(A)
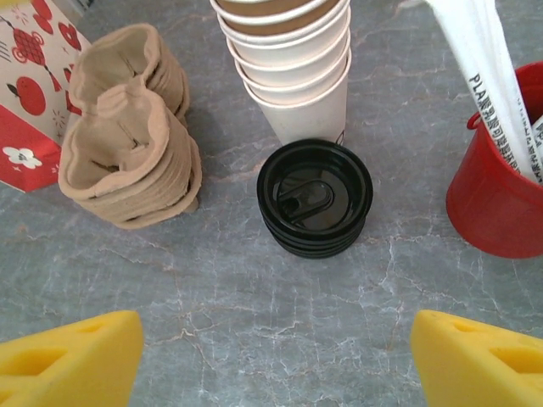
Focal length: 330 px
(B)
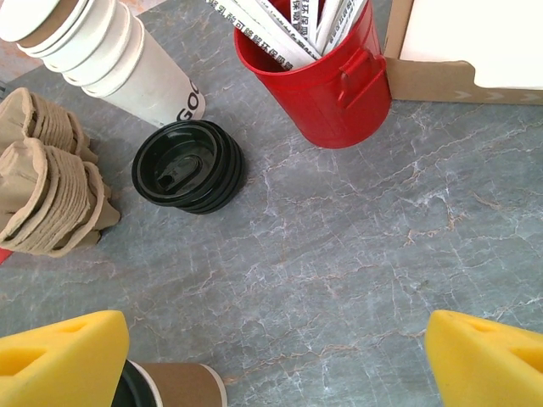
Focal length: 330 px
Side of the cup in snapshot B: left.
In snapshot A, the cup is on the right.
